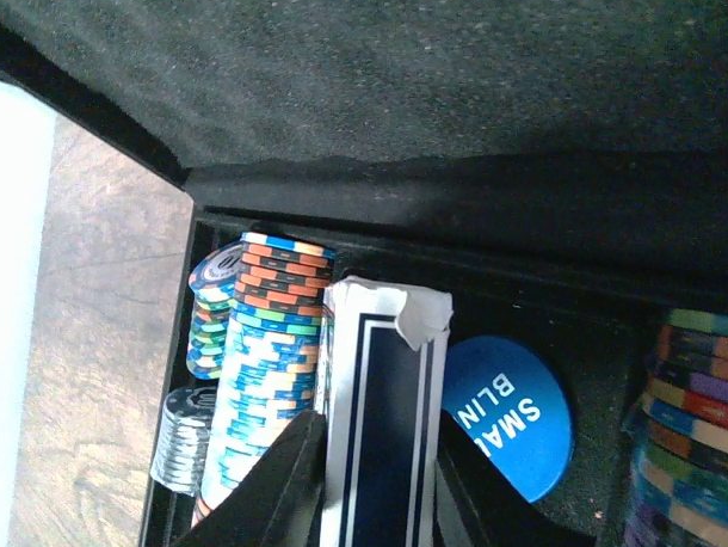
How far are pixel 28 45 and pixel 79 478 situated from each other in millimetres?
361

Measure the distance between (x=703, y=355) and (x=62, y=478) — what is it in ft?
1.652

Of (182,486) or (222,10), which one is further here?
(182,486)

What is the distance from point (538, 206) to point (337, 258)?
0.081 meters

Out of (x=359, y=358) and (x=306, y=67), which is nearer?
(x=359, y=358)

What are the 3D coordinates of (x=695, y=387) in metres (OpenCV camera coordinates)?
(0.055, 0.019, 0.077)

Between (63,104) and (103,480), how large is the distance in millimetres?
299

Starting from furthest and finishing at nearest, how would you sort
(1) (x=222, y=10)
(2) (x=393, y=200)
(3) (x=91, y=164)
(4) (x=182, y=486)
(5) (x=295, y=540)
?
(3) (x=91, y=164) → (4) (x=182, y=486) → (2) (x=393, y=200) → (1) (x=222, y=10) → (5) (x=295, y=540)

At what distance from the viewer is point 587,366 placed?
0.405ft

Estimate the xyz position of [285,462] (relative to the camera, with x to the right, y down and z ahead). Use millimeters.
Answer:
(-11, 28, 68)

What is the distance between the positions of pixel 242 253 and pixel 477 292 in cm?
8.8

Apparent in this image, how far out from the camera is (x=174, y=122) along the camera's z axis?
0.179m

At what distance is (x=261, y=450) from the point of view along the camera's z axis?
16.4 cm

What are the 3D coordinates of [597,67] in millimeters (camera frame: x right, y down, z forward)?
(37, -33, 73)

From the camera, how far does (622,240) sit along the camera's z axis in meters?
0.091

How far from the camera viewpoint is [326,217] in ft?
0.500

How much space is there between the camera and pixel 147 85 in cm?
15.8

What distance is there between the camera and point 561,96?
0.270 ft

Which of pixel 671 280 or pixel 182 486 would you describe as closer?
pixel 671 280

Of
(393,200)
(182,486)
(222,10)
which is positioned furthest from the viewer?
(182,486)

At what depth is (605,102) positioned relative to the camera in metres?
0.079

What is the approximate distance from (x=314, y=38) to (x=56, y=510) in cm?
49.8

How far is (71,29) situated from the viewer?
13.8 cm
